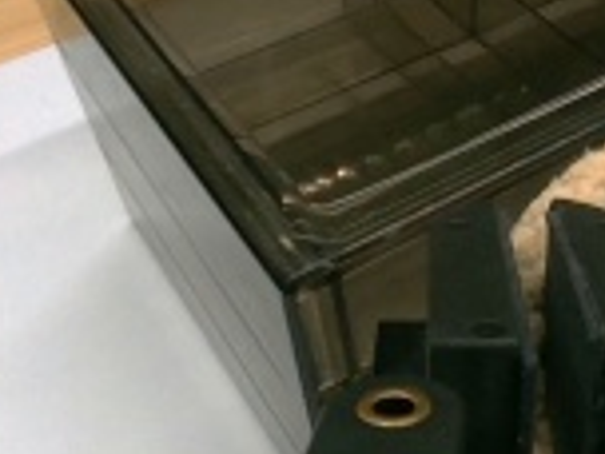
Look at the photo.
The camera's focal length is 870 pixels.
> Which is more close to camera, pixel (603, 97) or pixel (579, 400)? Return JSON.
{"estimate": "pixel (579, 400)"}
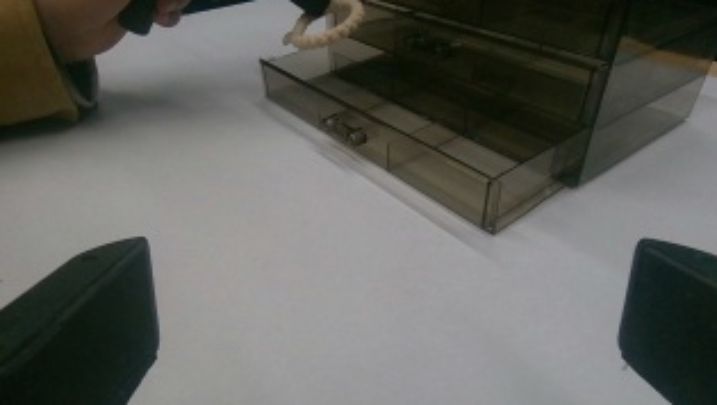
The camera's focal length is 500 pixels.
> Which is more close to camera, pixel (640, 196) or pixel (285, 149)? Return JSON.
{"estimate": "pixel (640, 196)"}
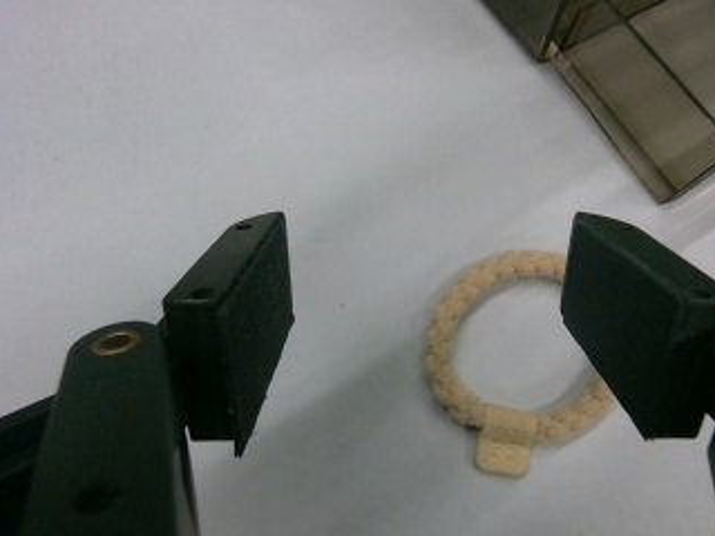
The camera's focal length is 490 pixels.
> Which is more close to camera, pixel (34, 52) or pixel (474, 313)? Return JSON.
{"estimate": "pixel (474, 313)"}
